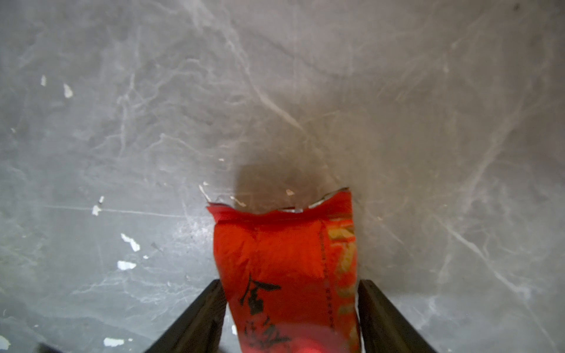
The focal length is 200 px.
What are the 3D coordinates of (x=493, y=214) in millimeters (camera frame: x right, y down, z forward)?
(98, 16, 95)

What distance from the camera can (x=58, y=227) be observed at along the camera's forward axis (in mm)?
102

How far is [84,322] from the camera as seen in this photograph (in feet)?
0.386

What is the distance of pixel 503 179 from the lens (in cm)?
9.1

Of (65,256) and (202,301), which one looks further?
(65,256)

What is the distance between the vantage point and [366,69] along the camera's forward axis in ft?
0.266

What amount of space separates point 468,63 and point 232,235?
0.371 feet

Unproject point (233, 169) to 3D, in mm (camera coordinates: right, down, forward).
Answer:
(-25, -4, 93)

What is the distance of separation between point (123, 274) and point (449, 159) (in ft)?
0.570

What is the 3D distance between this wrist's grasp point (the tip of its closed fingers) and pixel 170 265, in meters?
0.066

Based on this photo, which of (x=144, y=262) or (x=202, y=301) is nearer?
(x=202, y=301)

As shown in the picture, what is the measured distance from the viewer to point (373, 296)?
0.081 meters

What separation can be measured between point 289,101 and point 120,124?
0.076 metres

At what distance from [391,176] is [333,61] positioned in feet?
0.175

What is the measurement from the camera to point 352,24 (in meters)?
0.077

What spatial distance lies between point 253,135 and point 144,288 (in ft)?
0.336

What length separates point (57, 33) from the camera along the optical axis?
8.0 cm

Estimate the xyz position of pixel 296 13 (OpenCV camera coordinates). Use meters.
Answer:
(0.003, -0.059, 0.077)

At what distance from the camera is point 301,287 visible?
73 millimetres

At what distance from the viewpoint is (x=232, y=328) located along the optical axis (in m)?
0.116

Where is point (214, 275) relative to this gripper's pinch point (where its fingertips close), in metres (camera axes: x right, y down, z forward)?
(-0.041, -0.001, 0.013)

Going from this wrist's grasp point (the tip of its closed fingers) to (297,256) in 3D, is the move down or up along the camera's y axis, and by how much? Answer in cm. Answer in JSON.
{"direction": "up", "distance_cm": 2.4}

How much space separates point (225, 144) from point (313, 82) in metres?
0.046

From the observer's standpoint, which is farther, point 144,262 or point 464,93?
point 144,262

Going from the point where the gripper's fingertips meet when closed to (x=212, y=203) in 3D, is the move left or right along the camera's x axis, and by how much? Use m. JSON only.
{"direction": "left", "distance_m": 0.038}
